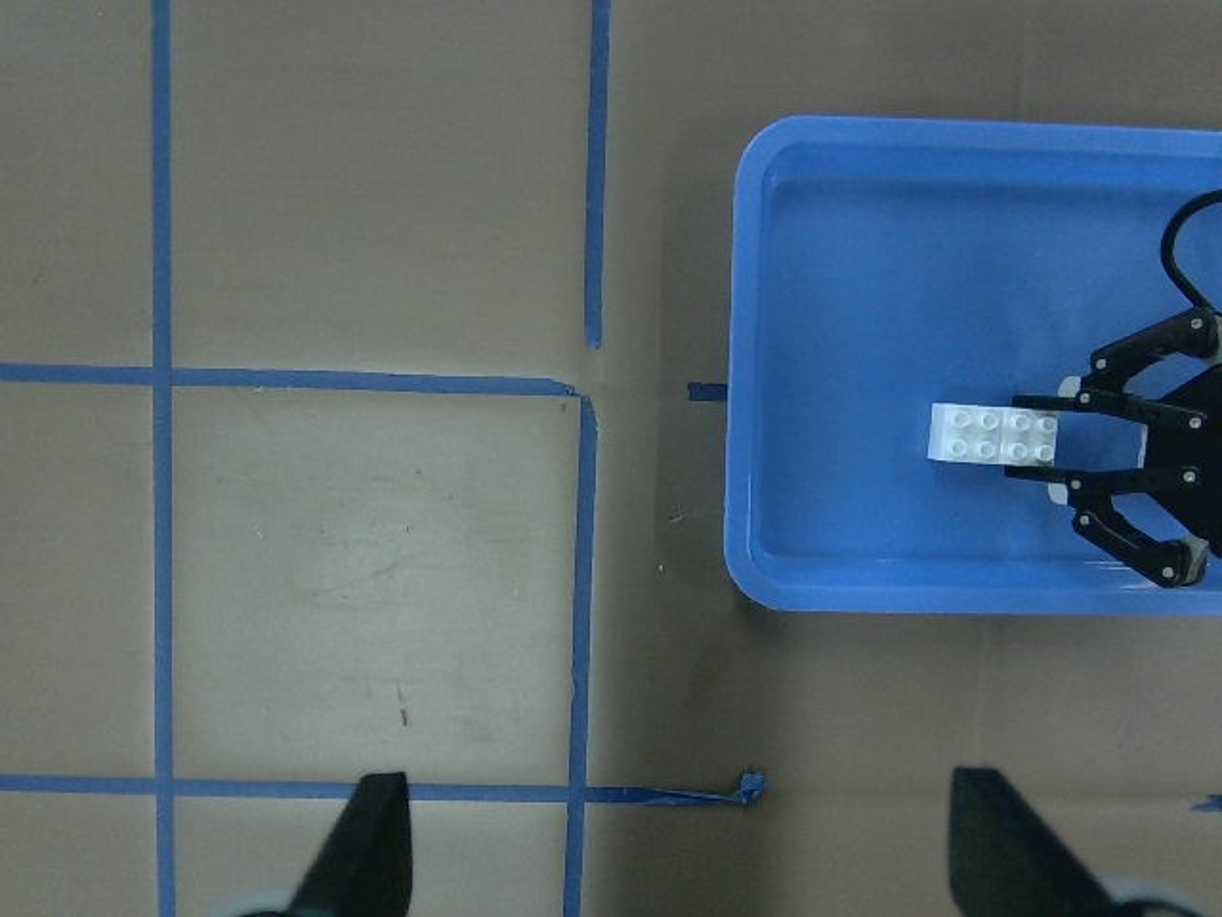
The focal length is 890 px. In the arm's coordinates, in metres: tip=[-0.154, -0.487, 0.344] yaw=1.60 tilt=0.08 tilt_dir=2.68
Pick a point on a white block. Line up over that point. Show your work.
White block: pixel (978, 434)
Where the gripper would land: (618, 538)
Gap right in the picture ≈ 0.201 m
Gap up in the picture ≈ 0.055 m
Picture right, in the arm's axes = (cos(yaw), sin(yaw)) = (cos(1.60), sin(1.60)) = (-0.029, 1.000)
Picture up, in the arm's axes = (-sin(yaw), cos(yaw)) = (-1.000, -0.029)
Move = gap right * picture right + gap up * picture up = 0.201 * (-0.029, 1.000) + 0.055 * (-1.000, -0.029) = (-0.061, 0.199) m
Target = tip + move = (-0.154, -0.487) + (-0.061, 0.199) = (-0.215, -0.288) m
Length of the move = sqrt((-0.061)^2 + 0.199^2) = 0.208 m
Lined up to begin with (within 0.02 m)? 0.208 >= 0.02, so no
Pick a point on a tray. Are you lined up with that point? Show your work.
Tray: pixel (923, 262)
Where the gripper would land: (618, 538)
Gap right in the picture ≈ 0.178 m
Gap up in the picture ≈ 0.153 m
Picture right, in the arm's axes = (cos(yaw), sin(yaw)) = (cos(1.60), sin(1.60)) = (-0.029, 1.000)
Picture up, in the arm's axes = (-sin(yaw), cos(yaw)) = (-1.000, -0.029)
Move = gap right * picture right + gap up * picture up = 0.178 * (-0.029, 1.000) + 0.153 * (-1.000, -0.029) = (-0.158, 0.174) m
Target = tip + move = (-0.154, -0.487) + (-0.158, 0.174) = (-0.312, -0.313) m
Length of the move = sqrt((-0.158)^2 + 0.174^2) = 0.235 m
Lined up (within 0.02 m)? 0.235 >= 0.02, so no
